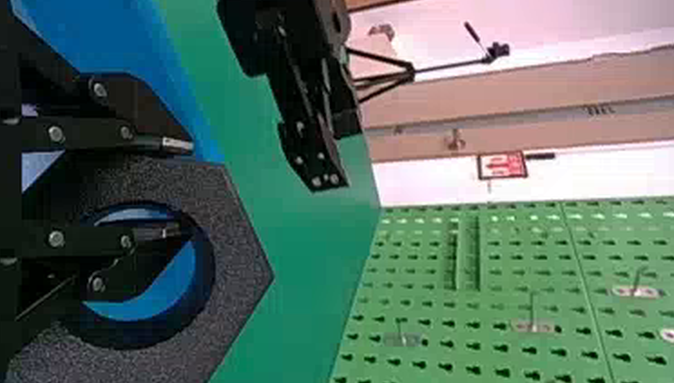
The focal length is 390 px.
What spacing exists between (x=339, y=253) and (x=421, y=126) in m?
1.207

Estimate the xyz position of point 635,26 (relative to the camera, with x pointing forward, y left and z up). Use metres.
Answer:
(2.277, -1.809, 1.002)

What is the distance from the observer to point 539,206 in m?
1.039

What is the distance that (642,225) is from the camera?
886mm

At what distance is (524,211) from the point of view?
1.033 metres

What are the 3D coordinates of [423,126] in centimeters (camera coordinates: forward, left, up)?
(189.4, -42.1, 31.9)

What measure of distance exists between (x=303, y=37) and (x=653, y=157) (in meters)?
1.499

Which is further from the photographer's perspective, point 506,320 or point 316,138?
point 506,320

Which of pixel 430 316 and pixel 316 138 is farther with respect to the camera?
pixel 430 316

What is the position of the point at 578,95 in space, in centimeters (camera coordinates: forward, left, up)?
(178.1, -113.5, 45.1)

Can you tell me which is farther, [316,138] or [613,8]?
[613,8]

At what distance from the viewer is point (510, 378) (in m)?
0.682

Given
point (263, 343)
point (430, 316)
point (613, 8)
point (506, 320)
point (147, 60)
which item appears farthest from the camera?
point (613, 8)

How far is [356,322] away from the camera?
0.869m

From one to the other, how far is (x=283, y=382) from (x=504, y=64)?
230.9 cm

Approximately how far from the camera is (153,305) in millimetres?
301

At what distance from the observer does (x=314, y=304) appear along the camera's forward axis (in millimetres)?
721

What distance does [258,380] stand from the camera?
53.9 cm

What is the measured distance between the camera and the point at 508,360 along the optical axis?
2.329 ft

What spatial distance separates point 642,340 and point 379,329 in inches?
18.99

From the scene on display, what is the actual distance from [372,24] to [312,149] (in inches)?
107.78

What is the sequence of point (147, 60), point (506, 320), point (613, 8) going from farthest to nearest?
1. point (613, 8)
2. point (506, 320)
3. point (147, 60)

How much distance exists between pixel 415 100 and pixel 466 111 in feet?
1.145
